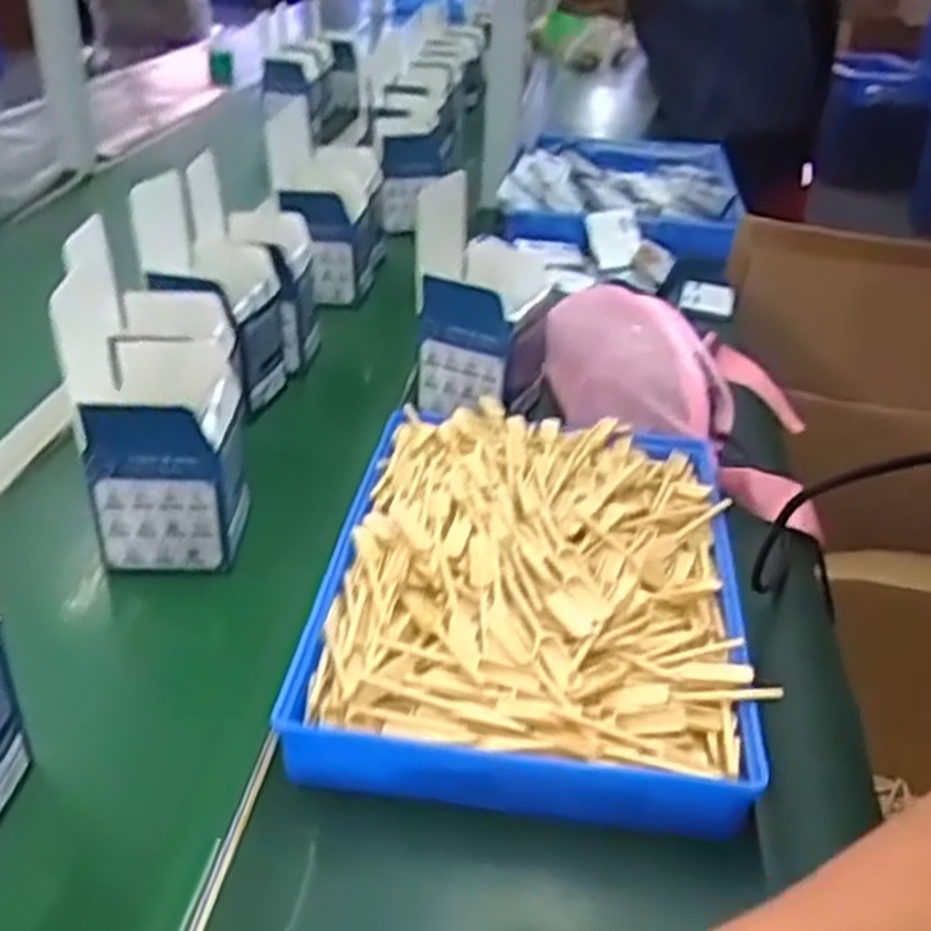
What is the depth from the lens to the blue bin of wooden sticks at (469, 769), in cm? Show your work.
Edge pixels: (271, 717), (761, 717)
True size across the view ≈ 29.4 cm
Apparent size = 761 - 271 = 490 px
Focal length ≈ 980 px
Distance = focal length × true size / apparent size = 980 × 29.4 / 490 = 58.8 cm
